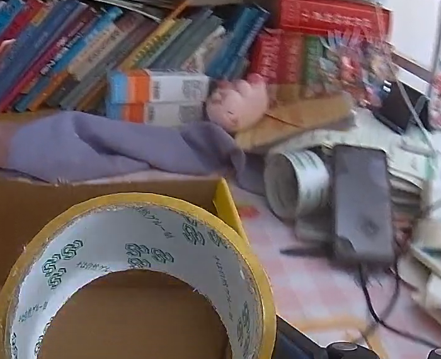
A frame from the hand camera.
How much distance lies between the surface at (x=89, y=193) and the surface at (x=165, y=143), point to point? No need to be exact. 305 millimeters or so.
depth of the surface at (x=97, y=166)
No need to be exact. Depth: 615 millimeters.
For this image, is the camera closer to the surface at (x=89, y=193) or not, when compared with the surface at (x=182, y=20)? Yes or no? Yes.
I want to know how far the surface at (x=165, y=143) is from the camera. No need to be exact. I'd estimate 666 millimeters.
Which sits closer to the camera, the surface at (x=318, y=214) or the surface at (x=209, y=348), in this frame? Should be the surface at (x=209, y=348).
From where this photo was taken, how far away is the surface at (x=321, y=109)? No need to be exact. Its depth is about 676 millimeters.
